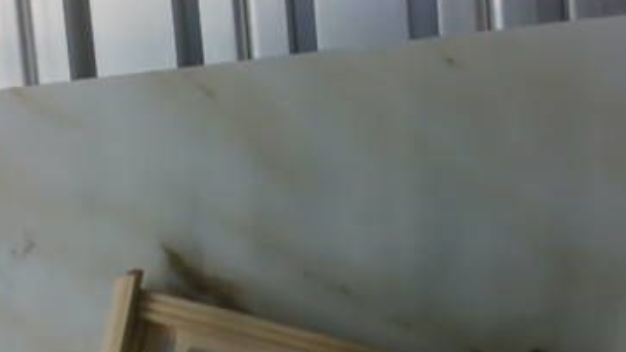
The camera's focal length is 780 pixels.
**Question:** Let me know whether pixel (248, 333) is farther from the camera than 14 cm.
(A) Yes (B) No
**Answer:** A

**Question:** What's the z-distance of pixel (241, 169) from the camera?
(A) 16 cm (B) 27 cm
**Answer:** B

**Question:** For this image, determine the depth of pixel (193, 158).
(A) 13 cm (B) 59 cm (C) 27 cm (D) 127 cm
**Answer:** C

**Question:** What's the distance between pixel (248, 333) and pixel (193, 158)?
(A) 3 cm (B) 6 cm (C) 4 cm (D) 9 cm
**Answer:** B

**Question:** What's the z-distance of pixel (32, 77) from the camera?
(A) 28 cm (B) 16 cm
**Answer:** A

